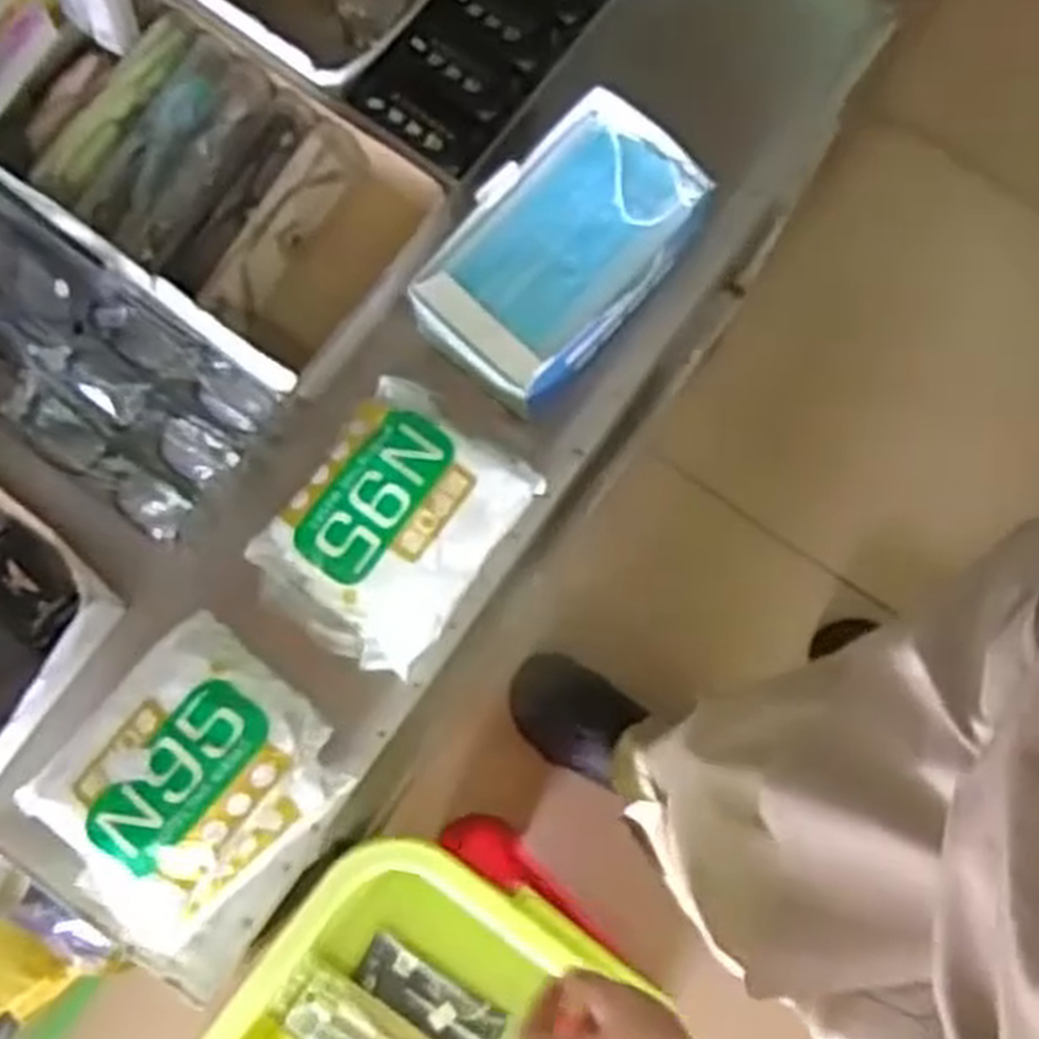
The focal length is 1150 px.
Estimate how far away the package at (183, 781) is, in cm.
65.3
